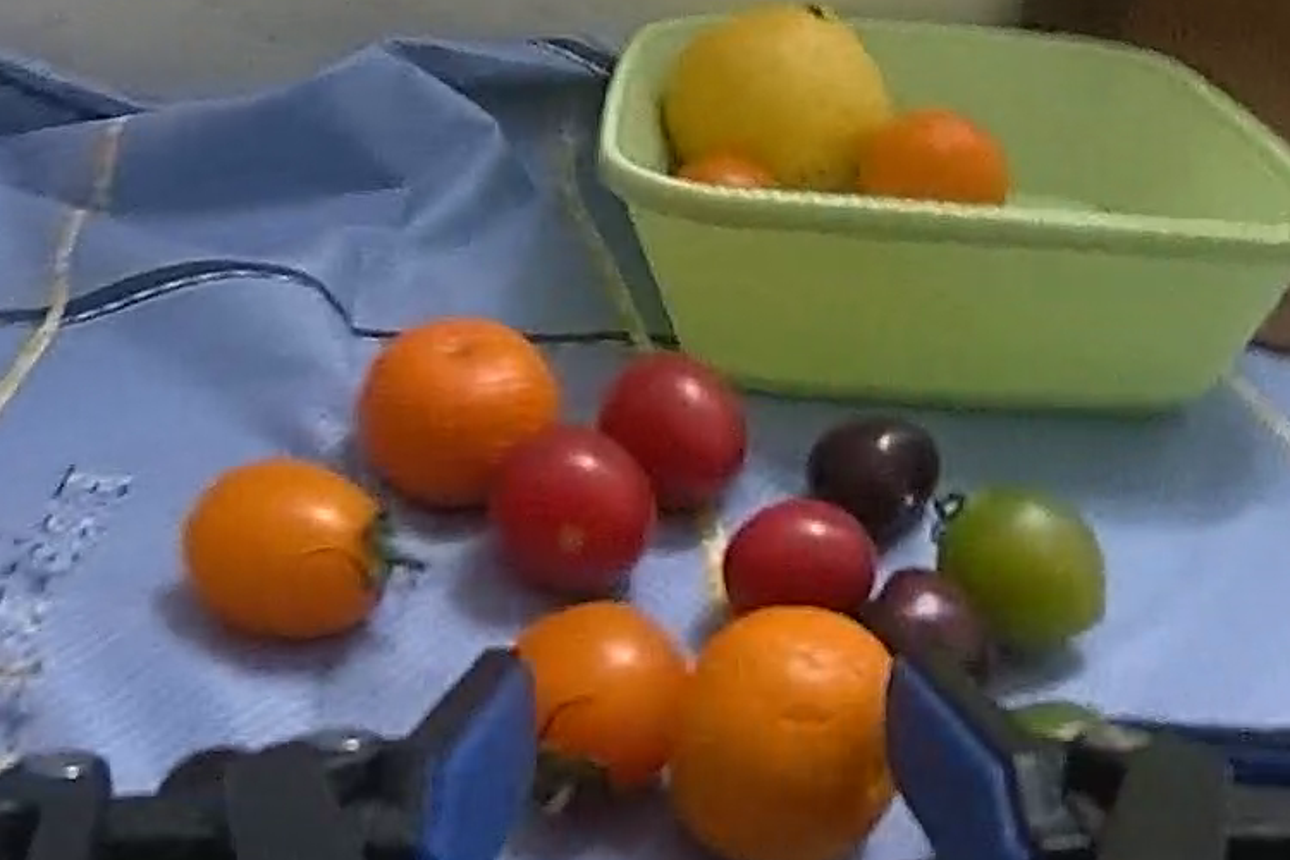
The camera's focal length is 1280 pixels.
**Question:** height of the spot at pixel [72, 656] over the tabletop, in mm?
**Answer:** It's 0 mm up.

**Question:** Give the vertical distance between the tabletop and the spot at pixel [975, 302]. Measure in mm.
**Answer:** It's 33 mm up.

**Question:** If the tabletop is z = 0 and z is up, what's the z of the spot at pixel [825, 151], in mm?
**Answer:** It's 28 mm up.

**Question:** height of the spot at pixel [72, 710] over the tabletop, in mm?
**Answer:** Its height is 0 mm.

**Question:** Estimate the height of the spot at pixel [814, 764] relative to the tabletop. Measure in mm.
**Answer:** Its height is 24 mm.

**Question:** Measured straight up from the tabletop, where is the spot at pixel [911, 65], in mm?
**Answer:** It's 35 mm up.

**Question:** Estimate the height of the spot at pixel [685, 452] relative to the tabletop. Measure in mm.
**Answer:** It's 16 mm up.

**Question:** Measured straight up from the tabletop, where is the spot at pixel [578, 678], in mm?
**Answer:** Its height is 22 mm.

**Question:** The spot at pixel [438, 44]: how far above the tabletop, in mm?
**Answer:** Its height is 35 mm.

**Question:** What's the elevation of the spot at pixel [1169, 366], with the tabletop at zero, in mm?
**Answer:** Its height is 18 mm.

